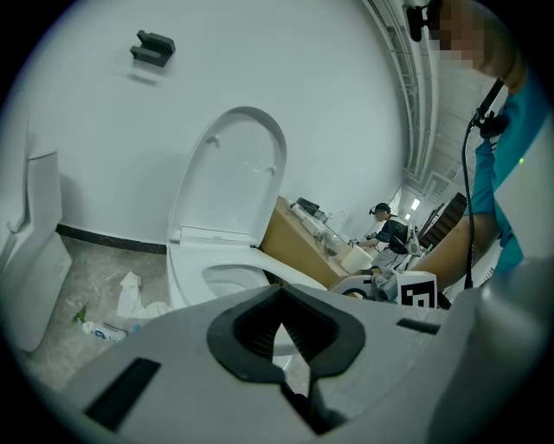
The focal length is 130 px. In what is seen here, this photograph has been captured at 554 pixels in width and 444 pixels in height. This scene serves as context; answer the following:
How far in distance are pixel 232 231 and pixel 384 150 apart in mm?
2110

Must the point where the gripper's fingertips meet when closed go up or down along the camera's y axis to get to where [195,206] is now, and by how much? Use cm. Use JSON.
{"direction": "up", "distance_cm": 10.1}

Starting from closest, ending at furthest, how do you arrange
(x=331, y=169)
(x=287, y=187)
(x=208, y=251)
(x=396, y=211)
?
(x=208, y=251) → (x=287, y=187) → (x=331, y=169) → (x=396, y=211)

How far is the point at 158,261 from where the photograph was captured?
67.5 centimetres

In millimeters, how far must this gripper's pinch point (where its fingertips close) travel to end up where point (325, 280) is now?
370

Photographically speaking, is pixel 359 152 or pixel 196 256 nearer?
pixel 196 256

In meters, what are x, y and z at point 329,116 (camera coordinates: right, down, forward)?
(0.371, -0.740, 0.753)

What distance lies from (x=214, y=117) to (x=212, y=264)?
643mm

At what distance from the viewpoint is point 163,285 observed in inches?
22.83

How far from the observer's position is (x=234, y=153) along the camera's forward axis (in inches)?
16.66

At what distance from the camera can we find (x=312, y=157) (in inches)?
35.67

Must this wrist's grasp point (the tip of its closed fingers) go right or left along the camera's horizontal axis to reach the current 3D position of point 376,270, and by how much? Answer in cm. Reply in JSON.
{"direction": "right", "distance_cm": 17.7}

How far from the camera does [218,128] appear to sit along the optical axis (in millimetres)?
348

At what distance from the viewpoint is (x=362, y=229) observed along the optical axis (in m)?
2.58

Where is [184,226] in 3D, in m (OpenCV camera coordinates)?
(-0.335, 0.023, 0.416)

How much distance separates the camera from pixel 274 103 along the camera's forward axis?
1.860 feet

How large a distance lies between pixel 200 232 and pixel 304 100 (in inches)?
35.65

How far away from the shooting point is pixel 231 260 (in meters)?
0.48

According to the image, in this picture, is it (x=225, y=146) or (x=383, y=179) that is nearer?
(x=225, y=146)

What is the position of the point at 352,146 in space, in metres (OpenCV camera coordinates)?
(0.711, -0.693, 1.042)

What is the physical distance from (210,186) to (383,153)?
82.55 inches

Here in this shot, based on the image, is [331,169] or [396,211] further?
[396,211]

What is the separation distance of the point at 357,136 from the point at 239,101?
1.07 meters

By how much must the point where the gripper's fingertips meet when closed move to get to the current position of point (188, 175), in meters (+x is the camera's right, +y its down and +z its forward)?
(-0.280, -0.190, 0.234)

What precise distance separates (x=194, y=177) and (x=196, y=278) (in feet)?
1.05

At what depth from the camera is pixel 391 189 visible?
7.882 ft

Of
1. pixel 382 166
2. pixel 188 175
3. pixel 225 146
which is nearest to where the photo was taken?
pixel 188 175
